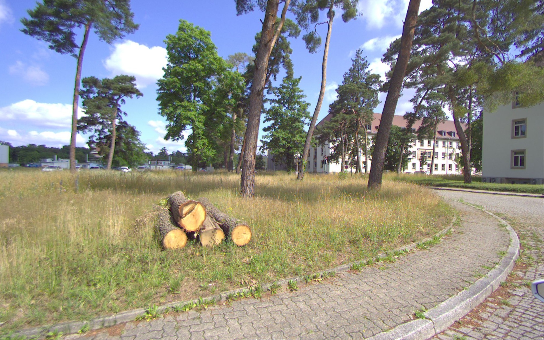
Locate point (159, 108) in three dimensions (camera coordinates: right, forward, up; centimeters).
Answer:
(-1356, 3290, 715)

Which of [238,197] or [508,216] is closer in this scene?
[238,197]

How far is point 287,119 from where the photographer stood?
36.5 m

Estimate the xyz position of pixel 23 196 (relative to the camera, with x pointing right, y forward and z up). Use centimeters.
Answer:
(-568, 631, -54)

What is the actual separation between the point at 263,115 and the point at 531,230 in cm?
3335

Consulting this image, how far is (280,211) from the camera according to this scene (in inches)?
260

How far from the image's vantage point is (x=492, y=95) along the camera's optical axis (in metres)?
9.29

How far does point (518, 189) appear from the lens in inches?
864

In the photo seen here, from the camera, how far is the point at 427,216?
7100 millimetres

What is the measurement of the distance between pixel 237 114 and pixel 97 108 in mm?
17126

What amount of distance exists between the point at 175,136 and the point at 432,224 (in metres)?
32.8

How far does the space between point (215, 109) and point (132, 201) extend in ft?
93.2

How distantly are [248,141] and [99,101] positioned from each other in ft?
109

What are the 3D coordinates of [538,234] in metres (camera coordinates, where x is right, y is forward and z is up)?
(6.74, 7.12, -1.53)

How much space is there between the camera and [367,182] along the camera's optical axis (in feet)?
41.3

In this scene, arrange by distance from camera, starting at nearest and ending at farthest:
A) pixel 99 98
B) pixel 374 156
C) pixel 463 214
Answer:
1. pixel 463 214
2. pixel 374 156
3. pixel 99 98

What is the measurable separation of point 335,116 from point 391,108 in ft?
116

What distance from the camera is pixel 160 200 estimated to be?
6.68m

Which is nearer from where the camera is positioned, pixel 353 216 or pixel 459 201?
pixel 353 216

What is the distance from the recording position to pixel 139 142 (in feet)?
206

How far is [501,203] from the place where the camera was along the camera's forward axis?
1358 cm

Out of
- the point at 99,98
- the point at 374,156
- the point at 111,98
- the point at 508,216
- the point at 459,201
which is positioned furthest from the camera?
the point at 111,98

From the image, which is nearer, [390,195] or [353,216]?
[353,216]
